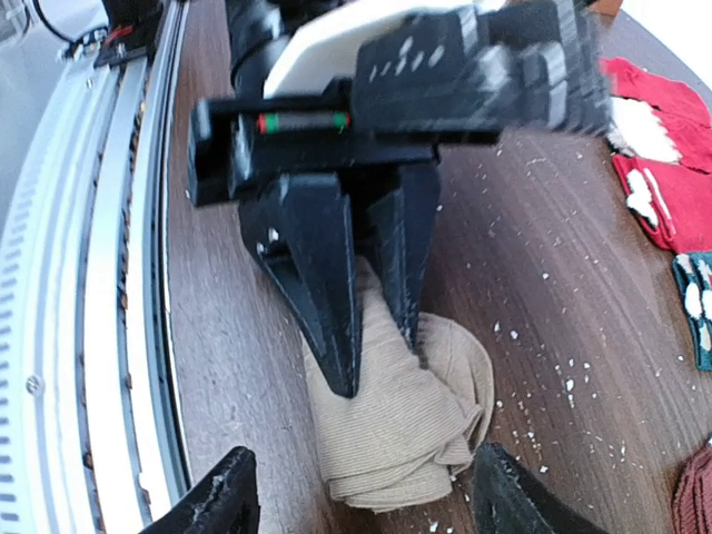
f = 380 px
In a depth map from this camera where larger values mean farther, would the sock at [679, 191] have a smaller value than the tan knit?
Answer: no
If a cloth were dragged sideways across the view toward the left, which would be the final one it met, the sock at [679, 191] or the tan knit?
Answer: the tan knit
Which direction word would mislead someone about where the tan knit is relative to the sock at [679, 191], right or left?
Answer: right
